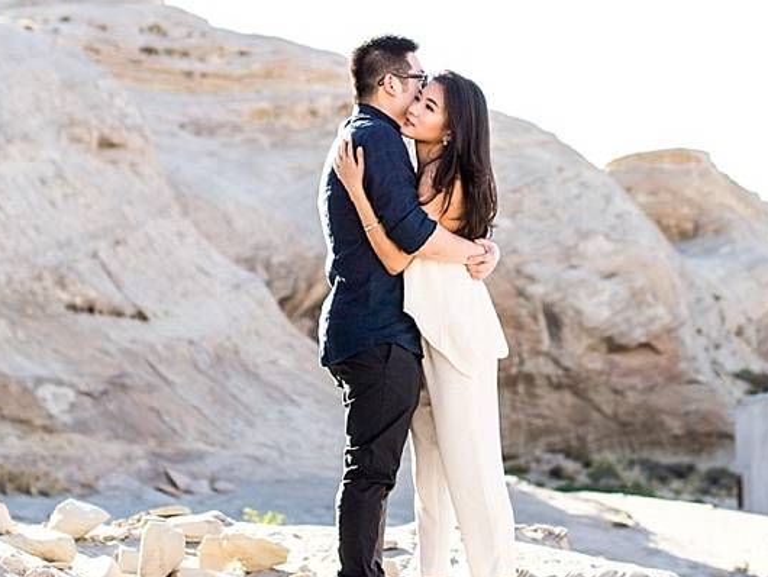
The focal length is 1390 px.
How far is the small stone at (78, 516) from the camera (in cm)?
693.8
